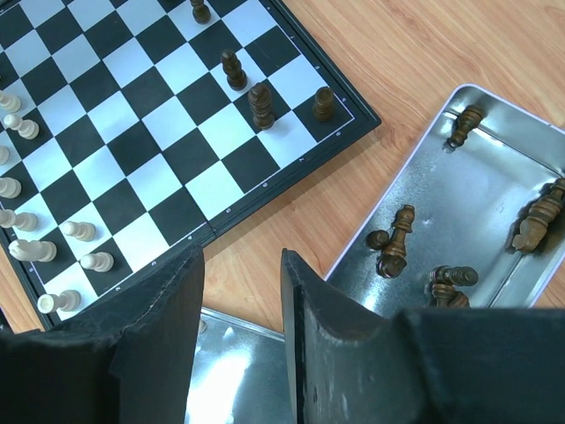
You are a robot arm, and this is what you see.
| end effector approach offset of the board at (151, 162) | 149 mm |
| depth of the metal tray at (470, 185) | 301 mm |
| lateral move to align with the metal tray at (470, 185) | right: 177 mm |
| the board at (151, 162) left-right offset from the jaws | left: 81 mm |
